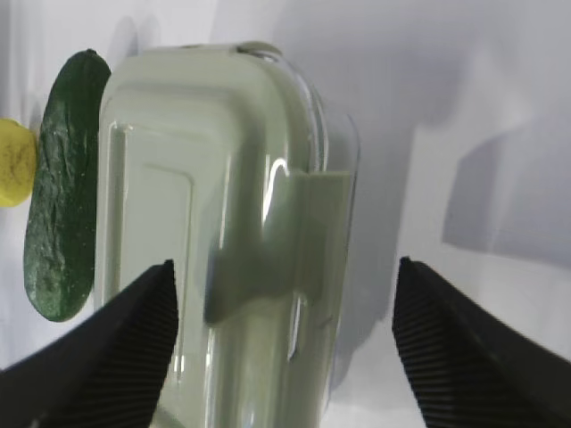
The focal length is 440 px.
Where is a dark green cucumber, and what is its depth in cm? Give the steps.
Location: (60, 232)
Edges: (54, 320), (75, 53)
Span in the image = sqrt((75 - 54)^2 + (320 - 53)^2) = 268 px
True span ≈ 16.5 cm
Depth = focal length * true span / span in the image = 440 * 16.5 / 268 = 27.1 cm
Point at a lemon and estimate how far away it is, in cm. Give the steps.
Location: (16, 138)
Edges: (18, 123), (18, 203)
Span in the image = 203 - 123 = 80 px
True span ≈ 6.4 cm
Depth = focal length * true span / span in the image = 440 * 6.4 / 80 = 35.2 cm
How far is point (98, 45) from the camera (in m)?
0.28
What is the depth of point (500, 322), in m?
0.09
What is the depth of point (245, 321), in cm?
12.2
